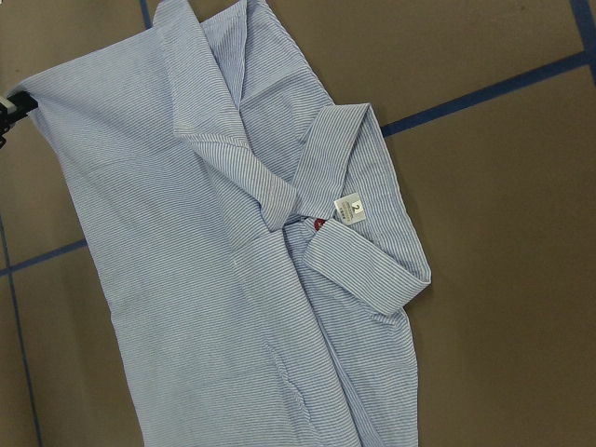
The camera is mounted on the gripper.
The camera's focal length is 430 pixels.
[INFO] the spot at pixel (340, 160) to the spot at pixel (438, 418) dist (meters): 0.234
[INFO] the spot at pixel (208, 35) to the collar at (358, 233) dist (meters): 0.271
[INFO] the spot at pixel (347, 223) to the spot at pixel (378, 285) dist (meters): 0.060
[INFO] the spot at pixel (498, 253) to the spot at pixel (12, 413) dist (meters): 0.753
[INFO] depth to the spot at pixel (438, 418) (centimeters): 35.9
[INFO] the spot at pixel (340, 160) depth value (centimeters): 38.4
